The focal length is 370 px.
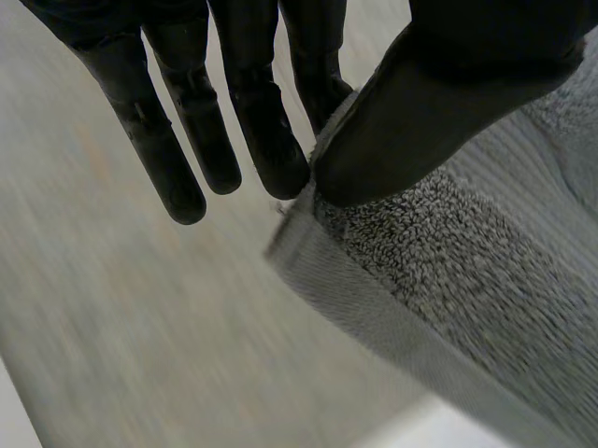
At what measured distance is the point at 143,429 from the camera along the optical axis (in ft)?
1.720

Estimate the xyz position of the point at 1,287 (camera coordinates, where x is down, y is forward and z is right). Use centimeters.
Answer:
(8.6, 51.8, -42.6)

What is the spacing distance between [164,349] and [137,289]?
0.098 m

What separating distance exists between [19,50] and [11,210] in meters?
0.252

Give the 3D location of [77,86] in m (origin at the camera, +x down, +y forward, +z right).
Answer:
(-0.222, 0.572, -0.350)

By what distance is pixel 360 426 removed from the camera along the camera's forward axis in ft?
1.904

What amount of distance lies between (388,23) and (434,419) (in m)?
0.713

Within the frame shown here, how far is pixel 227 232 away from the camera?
58.5 cm

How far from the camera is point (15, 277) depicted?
1.716ft

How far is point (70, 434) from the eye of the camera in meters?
0.507

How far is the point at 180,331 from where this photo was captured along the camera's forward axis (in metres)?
0.553

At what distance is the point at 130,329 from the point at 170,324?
5.7 centimetres

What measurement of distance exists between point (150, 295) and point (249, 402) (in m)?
0.222

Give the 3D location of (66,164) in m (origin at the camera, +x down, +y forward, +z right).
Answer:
(-0.095, 0.555, -0.355)

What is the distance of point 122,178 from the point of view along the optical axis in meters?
0.567

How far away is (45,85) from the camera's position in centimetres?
56.3

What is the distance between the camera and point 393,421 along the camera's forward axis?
59.1 centimetres

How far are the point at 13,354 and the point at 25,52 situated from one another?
1.491 ft
